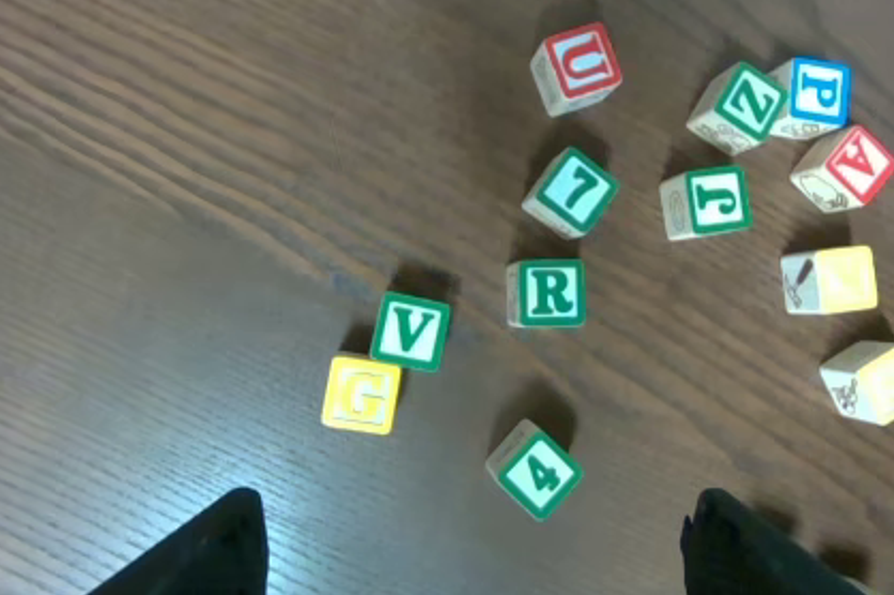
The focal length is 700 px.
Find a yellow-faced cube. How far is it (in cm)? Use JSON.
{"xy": [360, 397], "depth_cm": 30.0}
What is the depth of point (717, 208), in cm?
32.4
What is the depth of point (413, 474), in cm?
33.2
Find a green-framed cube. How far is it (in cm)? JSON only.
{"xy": [415, 317], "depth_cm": 30.5}
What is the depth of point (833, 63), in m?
0.367
